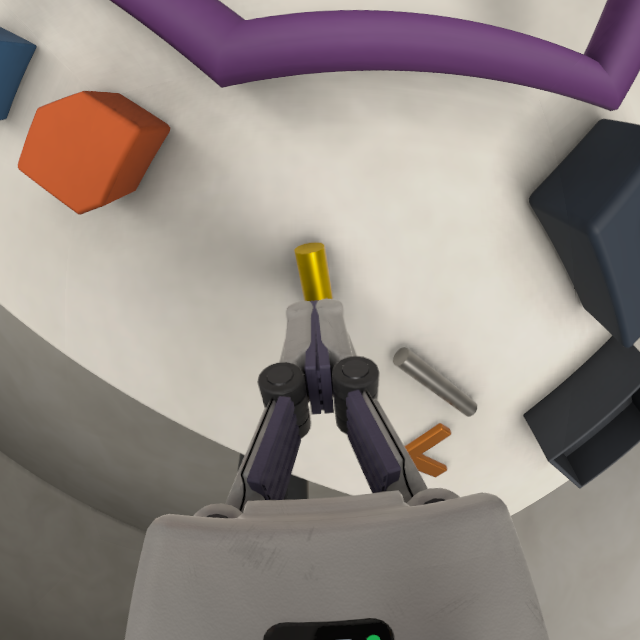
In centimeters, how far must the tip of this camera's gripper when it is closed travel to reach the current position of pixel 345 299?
6.2

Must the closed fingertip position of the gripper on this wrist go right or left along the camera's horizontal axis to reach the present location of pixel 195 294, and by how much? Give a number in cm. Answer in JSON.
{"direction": "left", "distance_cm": 7.4}

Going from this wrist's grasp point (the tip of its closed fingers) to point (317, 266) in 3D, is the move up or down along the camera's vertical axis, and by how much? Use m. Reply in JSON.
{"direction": "up", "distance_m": 0.036}

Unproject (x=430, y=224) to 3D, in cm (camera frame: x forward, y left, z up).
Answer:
(16.7, -6.1, 5.3)

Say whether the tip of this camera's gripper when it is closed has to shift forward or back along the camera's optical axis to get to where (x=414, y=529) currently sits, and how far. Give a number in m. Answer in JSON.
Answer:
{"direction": "back", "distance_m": 0.091}

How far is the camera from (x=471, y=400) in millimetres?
237

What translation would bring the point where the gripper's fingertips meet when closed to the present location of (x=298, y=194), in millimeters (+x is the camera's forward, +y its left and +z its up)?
(21, 10, 73)

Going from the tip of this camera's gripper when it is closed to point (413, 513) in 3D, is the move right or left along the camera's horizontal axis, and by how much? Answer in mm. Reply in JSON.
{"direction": "right", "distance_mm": 18}

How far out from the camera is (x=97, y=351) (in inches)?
8.15

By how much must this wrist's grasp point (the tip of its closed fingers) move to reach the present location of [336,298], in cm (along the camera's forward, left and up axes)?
(5.5, -1.1, 2.2)

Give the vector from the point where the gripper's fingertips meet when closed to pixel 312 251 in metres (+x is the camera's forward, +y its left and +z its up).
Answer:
(0.024, 0.003, 0.043)

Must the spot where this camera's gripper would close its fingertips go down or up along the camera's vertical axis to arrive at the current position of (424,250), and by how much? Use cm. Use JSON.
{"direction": "up", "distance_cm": 4.8}

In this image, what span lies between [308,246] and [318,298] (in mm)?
28

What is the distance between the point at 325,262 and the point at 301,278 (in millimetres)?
15

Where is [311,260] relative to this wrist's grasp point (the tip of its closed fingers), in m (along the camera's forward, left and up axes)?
(0.024, 0.003, 0.039)

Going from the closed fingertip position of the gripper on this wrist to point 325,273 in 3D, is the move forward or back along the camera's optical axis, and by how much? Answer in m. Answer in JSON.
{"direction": "forward", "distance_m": 0.032}

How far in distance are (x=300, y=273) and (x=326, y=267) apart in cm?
1.4

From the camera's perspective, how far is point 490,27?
0.209 feet

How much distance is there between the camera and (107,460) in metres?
1.786

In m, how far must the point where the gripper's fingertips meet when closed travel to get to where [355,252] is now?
0.064
